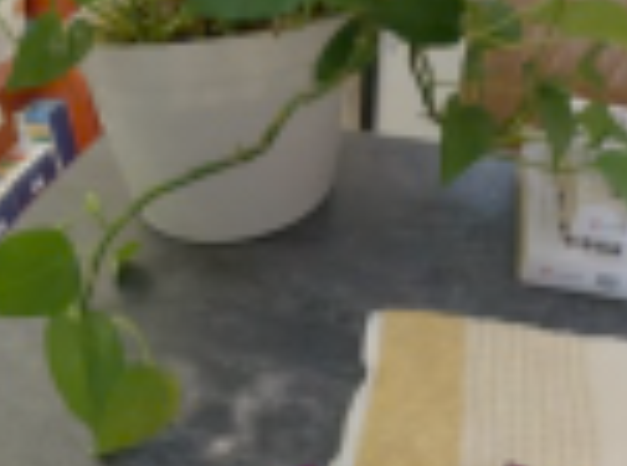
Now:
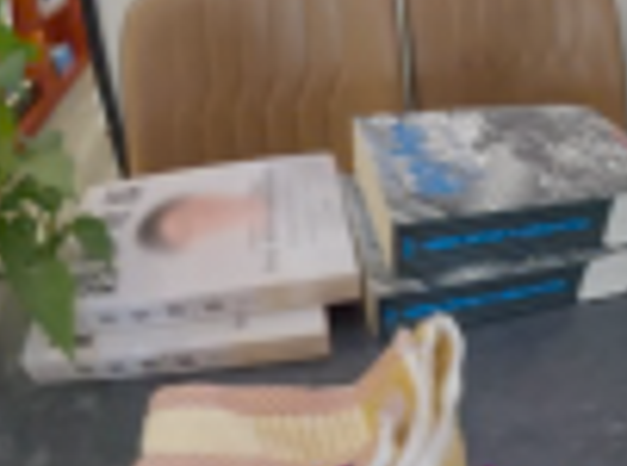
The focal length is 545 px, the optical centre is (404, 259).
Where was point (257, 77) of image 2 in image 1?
[609, 54]
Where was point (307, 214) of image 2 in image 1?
out of view
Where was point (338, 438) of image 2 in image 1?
out of view
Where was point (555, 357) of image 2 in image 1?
out of view
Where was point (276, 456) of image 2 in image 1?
out of view
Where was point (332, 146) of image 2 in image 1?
out of view
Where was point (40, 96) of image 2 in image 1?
hidden
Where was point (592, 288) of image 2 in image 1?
out of view
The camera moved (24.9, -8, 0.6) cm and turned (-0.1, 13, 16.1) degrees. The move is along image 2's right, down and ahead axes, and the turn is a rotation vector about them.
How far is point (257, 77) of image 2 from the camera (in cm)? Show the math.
In image 1: (609, 54)
Lens distortion: too large to triangulate
Estimated depth ≈ 73.4 cm
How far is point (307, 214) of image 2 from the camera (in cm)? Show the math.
In image 1: out of view, so can't triangulate
Estimated depth ≈ 36.5 cm
